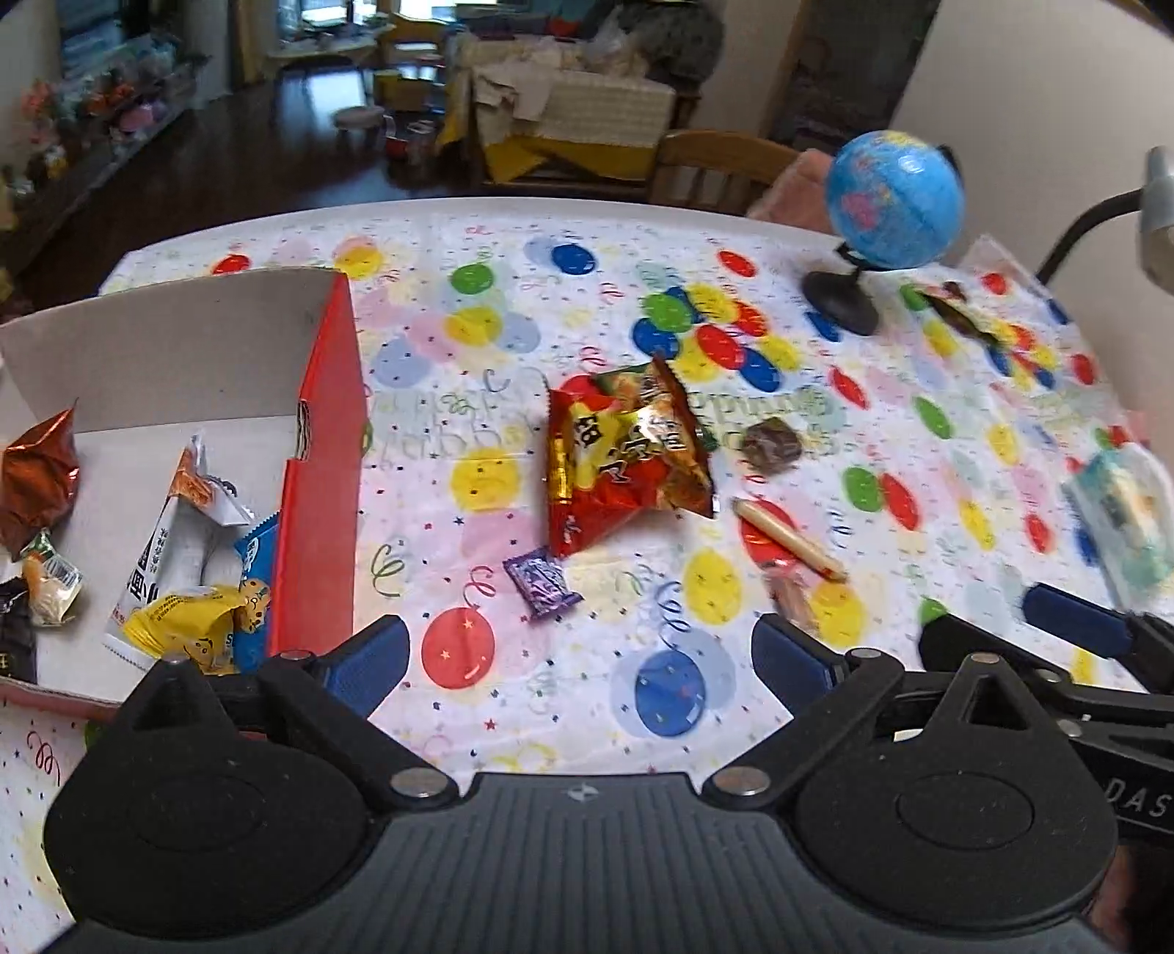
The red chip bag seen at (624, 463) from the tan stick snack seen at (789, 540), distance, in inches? The distance is about 5 in.
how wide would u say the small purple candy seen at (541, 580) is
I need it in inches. Maybe 1 in.
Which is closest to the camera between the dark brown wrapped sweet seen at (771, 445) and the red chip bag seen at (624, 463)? Closer: the red chip bag
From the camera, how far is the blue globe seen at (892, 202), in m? Looks like 0.36 m.
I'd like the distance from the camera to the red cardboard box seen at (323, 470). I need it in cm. The camera is 22 cm from the red cardboard box seen at (323, 470).
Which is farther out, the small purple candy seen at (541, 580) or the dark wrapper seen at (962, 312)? The farther one is the dark wrapper.
